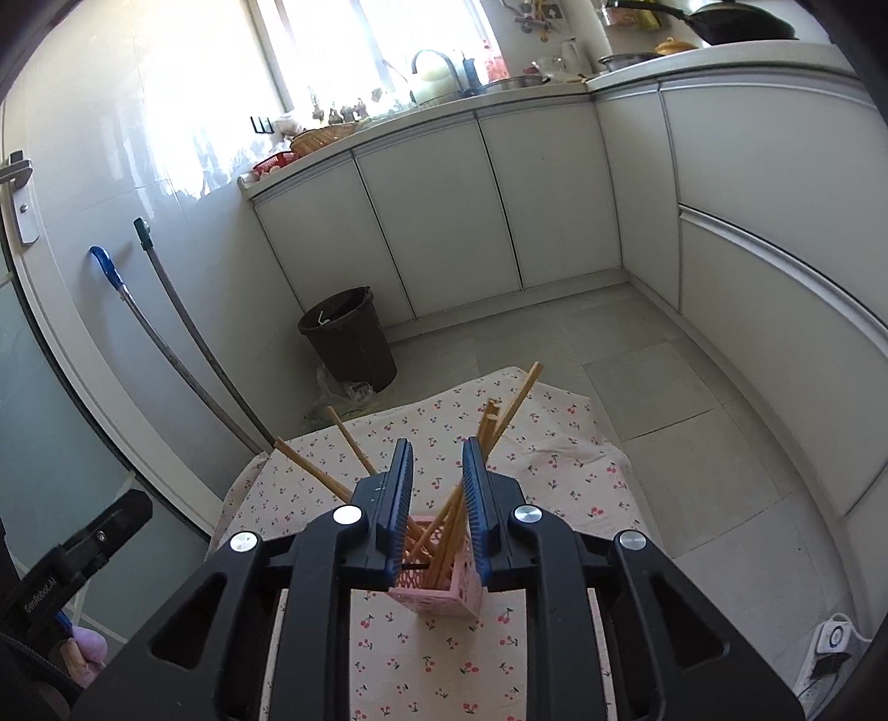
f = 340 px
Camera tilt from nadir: 56°
